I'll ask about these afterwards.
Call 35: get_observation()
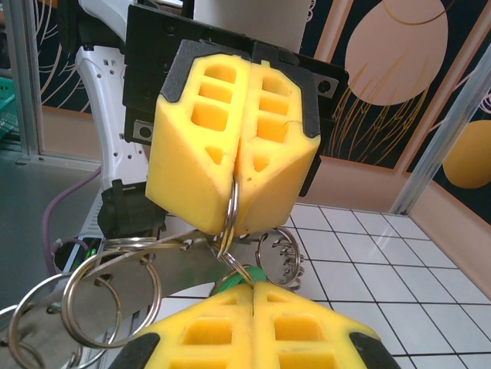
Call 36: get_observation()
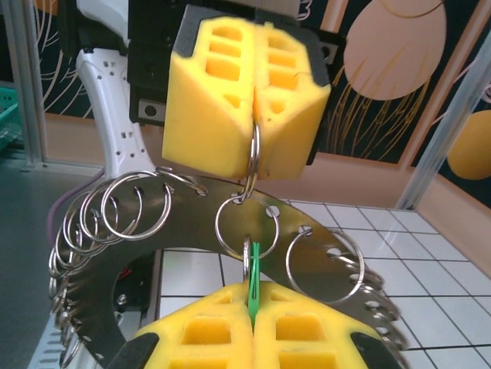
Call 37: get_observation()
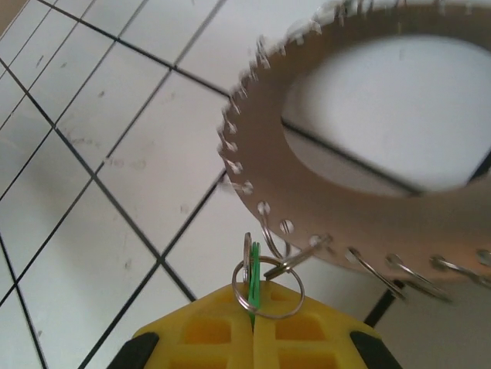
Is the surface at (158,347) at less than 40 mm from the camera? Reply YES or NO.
NO

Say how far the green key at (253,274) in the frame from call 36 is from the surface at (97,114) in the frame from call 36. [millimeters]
412

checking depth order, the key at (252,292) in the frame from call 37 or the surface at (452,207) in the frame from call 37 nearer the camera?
key at (252,292) in the frame from call 37

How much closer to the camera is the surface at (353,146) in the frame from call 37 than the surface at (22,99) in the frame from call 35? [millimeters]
483

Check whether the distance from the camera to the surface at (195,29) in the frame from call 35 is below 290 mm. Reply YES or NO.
YES

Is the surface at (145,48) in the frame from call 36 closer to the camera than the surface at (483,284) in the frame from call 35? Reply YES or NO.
YES

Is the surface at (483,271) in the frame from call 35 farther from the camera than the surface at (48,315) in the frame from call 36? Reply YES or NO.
YES

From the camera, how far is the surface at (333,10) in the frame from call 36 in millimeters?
654

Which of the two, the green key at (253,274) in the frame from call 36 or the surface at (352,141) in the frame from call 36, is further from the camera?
surface at (352,141) in the frame from call 36

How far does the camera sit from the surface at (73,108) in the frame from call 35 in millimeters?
669

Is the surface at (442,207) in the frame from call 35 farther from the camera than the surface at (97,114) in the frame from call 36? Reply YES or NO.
YES

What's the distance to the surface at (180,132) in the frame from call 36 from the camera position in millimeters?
92

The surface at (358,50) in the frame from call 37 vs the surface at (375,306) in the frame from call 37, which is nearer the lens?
surface at (375,306) in the frame from call 37

